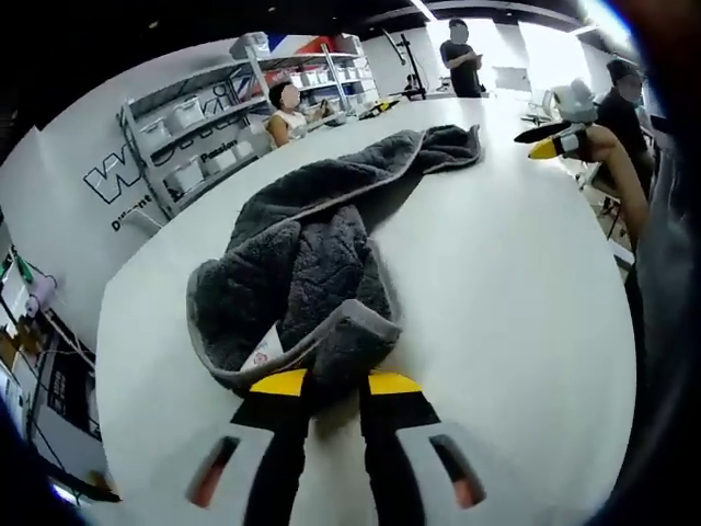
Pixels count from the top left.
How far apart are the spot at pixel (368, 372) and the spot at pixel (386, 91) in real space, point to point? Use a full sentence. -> The direct distance between the spot at pixel (368, 372) and the spot at pixel (386, 91) works out to 5.9 m.
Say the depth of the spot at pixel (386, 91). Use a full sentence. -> The camera's distance to the spot at pixel (386, 91) comes out to 4.3 m.
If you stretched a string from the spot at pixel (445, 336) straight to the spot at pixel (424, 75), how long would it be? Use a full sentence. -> As the crow flies, the spot at pixel (445, 336) to the spot at pixel (424, 75) is 6.0 m.
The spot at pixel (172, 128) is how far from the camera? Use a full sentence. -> The z-distance from the camera to the spot at pixel (172, 128) is 1.4 m.
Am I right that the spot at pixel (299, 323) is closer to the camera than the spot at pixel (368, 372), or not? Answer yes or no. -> no
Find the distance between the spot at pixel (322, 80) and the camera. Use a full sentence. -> The spot at pixel (322, 80) lies at roughly 2.7 m from the camera.
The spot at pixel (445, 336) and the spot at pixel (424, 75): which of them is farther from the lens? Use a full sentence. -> Between the spot at pixel (424, 75) and the spot at pixel (445, 336), the one that lies farther from the camera is the spot at pixel (424, 75).
